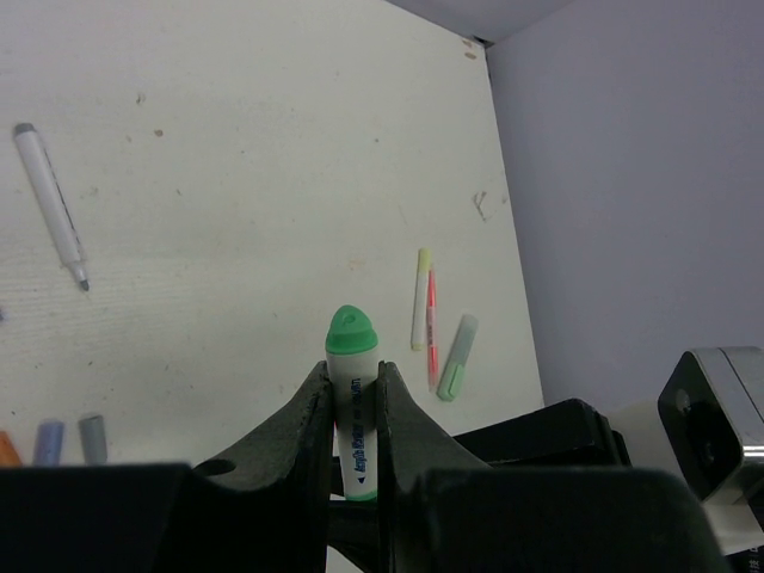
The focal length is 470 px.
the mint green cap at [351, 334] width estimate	11 mm.
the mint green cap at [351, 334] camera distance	118 mm.
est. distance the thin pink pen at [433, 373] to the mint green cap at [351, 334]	450 mm.
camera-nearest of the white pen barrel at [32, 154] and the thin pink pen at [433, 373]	The white pen barrel.
